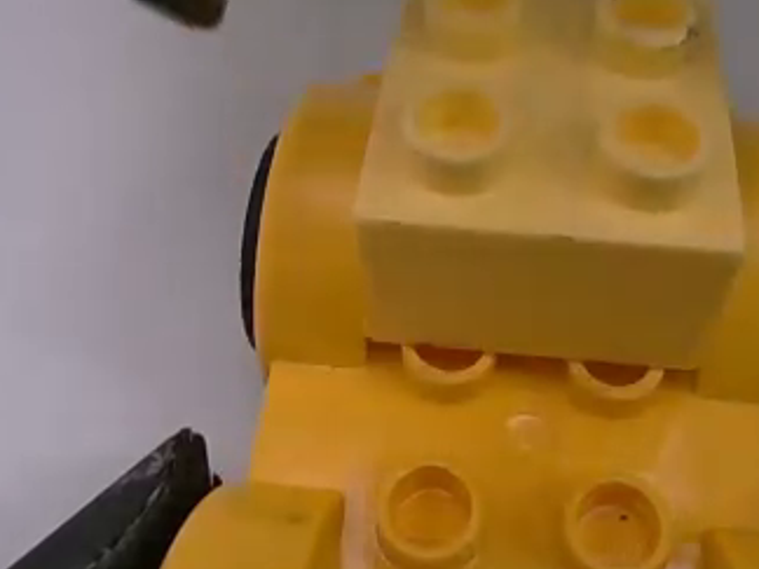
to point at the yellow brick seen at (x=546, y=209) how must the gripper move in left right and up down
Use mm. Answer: right: 5 millimetres / up: 38 millimetres
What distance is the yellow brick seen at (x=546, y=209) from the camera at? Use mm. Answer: 71 millimetres
